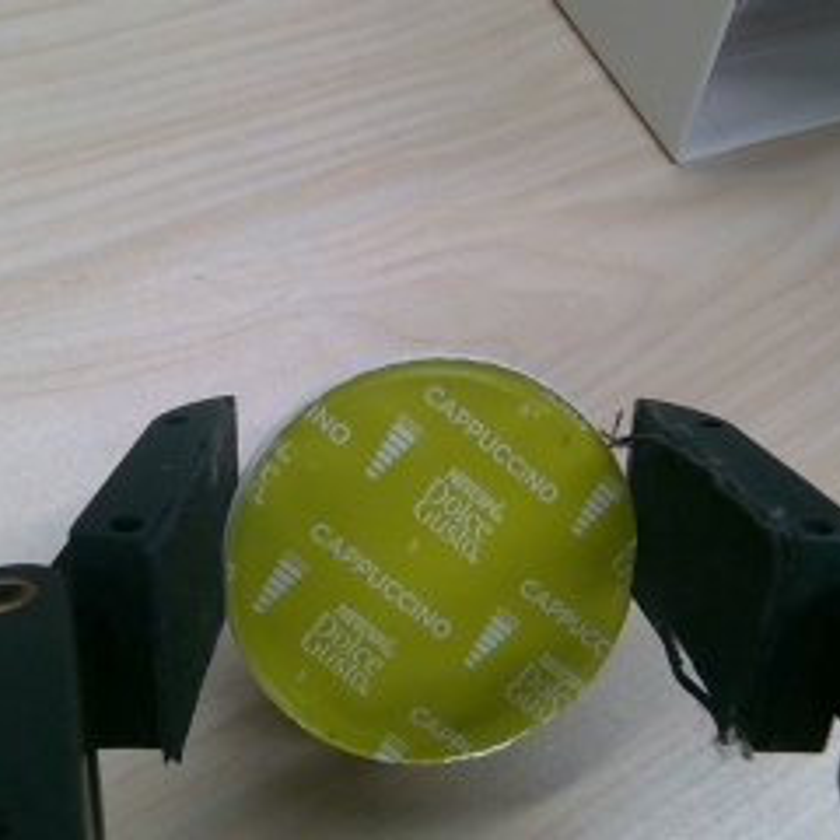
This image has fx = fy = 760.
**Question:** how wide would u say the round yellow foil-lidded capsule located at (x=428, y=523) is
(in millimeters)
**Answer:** 47 millimeters.

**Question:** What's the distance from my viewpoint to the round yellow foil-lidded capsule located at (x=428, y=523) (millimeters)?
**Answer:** 85 millimeters.

